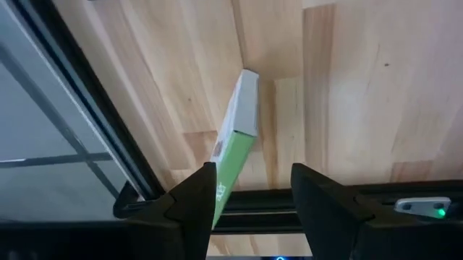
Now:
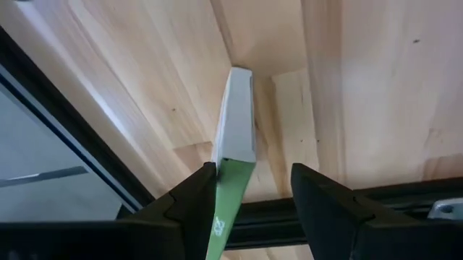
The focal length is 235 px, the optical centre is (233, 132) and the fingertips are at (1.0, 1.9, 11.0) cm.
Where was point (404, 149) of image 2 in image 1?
[375, 152]
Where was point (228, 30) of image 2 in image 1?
[244, 38]
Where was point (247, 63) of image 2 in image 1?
[256, 67]
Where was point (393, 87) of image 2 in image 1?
[369, 100]
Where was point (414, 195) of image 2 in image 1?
[383, 193]
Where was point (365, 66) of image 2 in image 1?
[348, 80]
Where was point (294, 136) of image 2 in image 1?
[287, 132]
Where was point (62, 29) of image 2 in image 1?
[112, 25]
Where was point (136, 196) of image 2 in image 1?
[142, 172]
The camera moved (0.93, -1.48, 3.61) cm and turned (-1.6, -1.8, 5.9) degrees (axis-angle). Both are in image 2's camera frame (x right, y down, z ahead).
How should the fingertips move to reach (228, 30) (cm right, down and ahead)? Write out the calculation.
In image 1: (244, 38)
Lens distortion: small
Corrected for the turn = (244, 38) rotated by (1.6, 1.8, -5.9) degrees = (241, 29)
Disparity in x = 241 - 228 = 13 px
Pixels from centre = 241 - 233 = 8 px
Depth = (focal length * move right - pixels from centre * move ahead) / disparity = (235 * 0.93 - 8 * 3.61) / 13 = (218.55 - 28.88) / 13 = 189.67 / 13 = 14.6 cm
Right of the camera = (x - centre x) * depth / focal length = (228 - 233) * 14.6 / 235 = -0.3 cm
Down from the camera = (y - centre y) * depth / focal length = (30 - 132) * 14.6 / 235 = -6.3 cm
From the fingertips = (right, down, depth) - fingertips = (-0.3, -6.3, 14.6) - (1.0, 1.9, 11.0) = (-1.3, -8.2, 3.6) cm
If I closed now, would that point be between the fingertips? no
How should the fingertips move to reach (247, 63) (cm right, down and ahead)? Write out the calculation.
In image 1: (256, 67)
Lens distortion: small
Corrected for the turn = (256, 67) rotated by (1.6, 1.8, -5.9) degrees = (256, 57)
Disparity in x = 256 - 247 = 9 px, too small to triangulate
Depth by eye ~ 15.2 cm
Right of the camera = (x - centre x) * depth / focal length = (247 - 233) * 15.2 / 235 = 0.9 cm
Down from the camera = (y - centre y) * depth / focal length = (63 - 132) * 15.2 / 235 = -4.5 cm
From the fingertips = (right, down, depth) - fingertips = (0.9, -4.5, 15.2) - (1.0, 1.9, 11.0) = (-0.1, -6.4, 4.2) cm
If I closed now, would that point be between the fingertips? no
